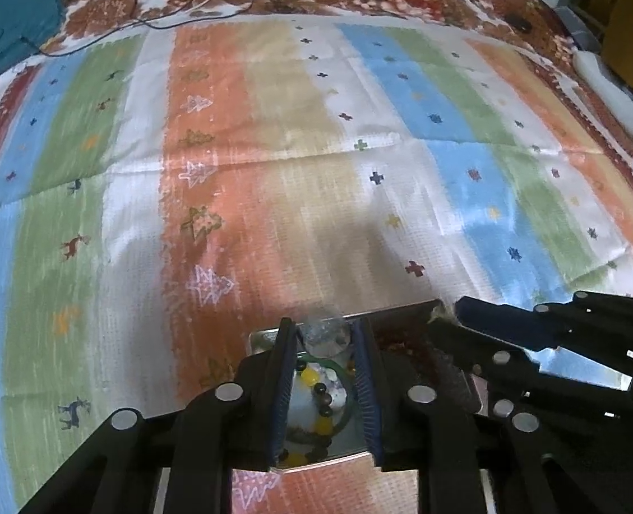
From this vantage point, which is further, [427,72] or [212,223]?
[427,72]

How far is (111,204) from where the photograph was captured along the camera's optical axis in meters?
0.314

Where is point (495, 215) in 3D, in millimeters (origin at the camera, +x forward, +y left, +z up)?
(382, -221, 50)

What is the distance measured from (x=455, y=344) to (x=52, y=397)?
306mm

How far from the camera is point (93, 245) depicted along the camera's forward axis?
0.290m

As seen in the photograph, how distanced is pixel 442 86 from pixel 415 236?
34.5 centimetres

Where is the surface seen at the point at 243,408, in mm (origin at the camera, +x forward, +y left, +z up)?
(73, 17, -35)

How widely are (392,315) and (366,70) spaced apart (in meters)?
0.436

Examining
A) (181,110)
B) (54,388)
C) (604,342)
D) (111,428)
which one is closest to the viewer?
(111,428)

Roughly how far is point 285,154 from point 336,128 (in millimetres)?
83

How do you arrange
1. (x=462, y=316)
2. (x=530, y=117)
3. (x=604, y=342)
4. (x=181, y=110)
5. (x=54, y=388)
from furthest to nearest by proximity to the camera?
1. (x=530, y=117)
2. (x=181, y=110)
3. (x=54, y=388)
4. (x=462, y=316)
5. (x=604, y=342)

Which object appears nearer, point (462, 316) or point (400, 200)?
point (462, 316)

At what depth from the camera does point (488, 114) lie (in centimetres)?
50.1

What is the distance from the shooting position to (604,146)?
556mm

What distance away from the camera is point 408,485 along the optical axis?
21.7 cm

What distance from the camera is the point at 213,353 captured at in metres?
0.259

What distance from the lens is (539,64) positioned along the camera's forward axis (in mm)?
704

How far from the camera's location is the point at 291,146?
0.389 meters

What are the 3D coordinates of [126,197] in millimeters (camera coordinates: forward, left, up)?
(321, 201, 61)

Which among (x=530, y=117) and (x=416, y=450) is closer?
(x=416, y=450)

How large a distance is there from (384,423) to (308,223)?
11.07 inches

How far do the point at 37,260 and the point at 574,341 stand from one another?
0.437 m

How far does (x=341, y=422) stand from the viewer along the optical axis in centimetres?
24.6
